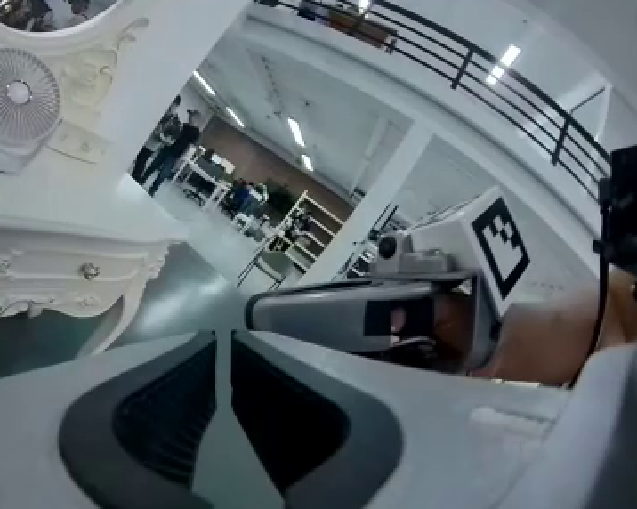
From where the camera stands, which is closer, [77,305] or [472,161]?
[77,305]

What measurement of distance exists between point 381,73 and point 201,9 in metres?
2.436

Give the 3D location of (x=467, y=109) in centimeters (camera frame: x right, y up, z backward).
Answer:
(157.1, 135.0, -245.4)

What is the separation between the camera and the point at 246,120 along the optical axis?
4.517 m

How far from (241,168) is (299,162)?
109.1 centimetres

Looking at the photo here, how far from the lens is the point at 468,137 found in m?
2.512

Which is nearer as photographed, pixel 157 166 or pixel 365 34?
pixel 365 34

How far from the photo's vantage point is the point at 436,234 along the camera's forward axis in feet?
0.579

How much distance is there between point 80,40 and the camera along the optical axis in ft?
1.056

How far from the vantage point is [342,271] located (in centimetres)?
255.6

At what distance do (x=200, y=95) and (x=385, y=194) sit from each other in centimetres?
399.9

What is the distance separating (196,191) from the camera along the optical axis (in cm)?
433.3

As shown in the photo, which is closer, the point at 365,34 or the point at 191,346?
the point at 191,346

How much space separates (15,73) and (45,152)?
263 mm

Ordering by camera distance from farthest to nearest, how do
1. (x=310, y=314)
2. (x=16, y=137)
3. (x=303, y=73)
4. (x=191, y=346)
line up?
(x=303, y=73), (x=16, y=137), (x=310, y=314), (x=191, y=346)

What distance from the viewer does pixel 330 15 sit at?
2.642 metres

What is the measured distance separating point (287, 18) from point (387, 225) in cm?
258.9

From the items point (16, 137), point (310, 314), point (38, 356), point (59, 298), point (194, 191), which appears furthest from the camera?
point (194, 191)

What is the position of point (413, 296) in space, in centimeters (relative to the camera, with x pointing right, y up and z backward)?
(5.4, -2.4, -15.9)

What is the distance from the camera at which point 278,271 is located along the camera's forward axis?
11.752ft

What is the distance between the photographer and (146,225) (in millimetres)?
492

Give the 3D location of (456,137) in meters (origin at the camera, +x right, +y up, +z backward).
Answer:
(1.410, 1.069, -2.509)

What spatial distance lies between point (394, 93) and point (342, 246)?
163.6 centimetres
